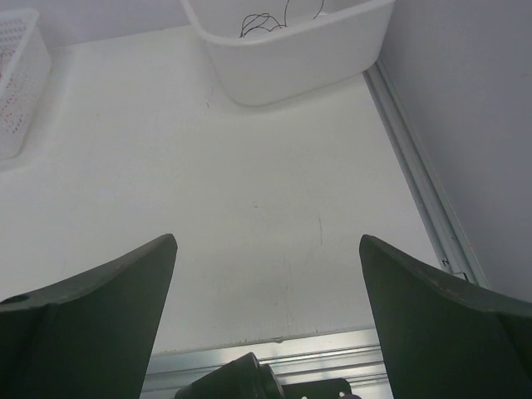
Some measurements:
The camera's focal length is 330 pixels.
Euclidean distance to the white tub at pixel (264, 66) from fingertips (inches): 16.4
